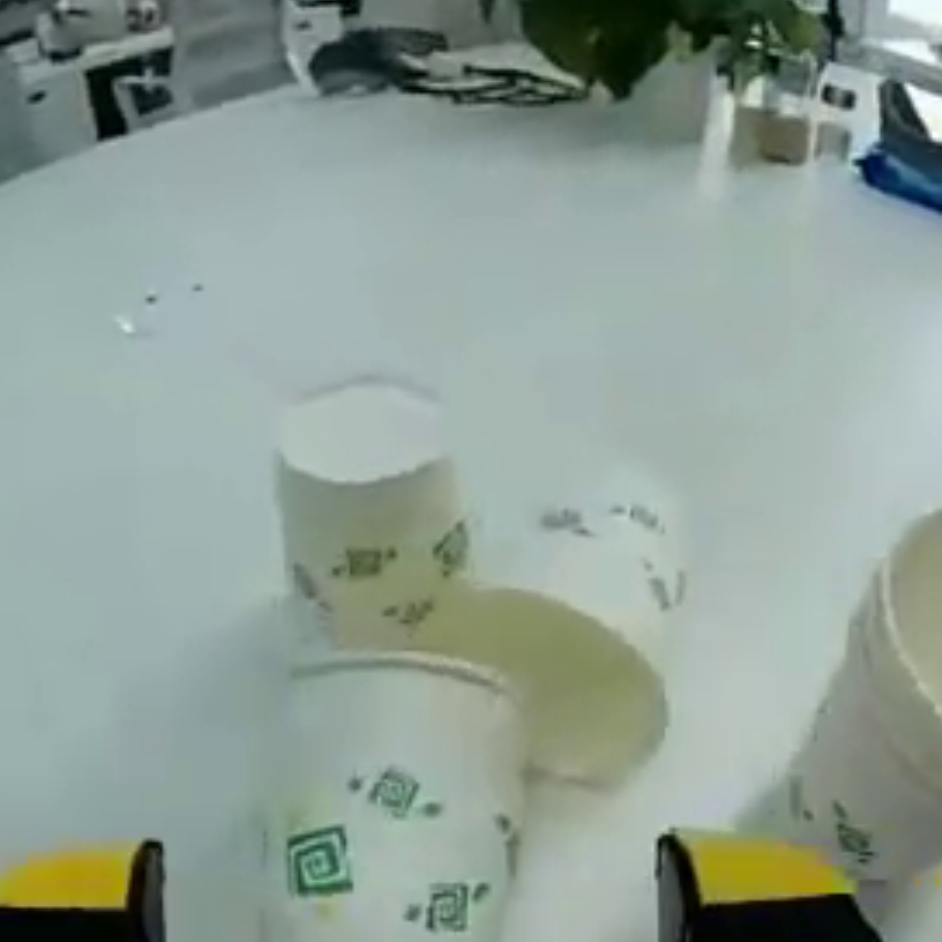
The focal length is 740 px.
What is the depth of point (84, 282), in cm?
51.3
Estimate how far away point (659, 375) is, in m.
0.363
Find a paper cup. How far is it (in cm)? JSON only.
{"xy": [375, 538], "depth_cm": 20.3}
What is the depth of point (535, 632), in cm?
18.3
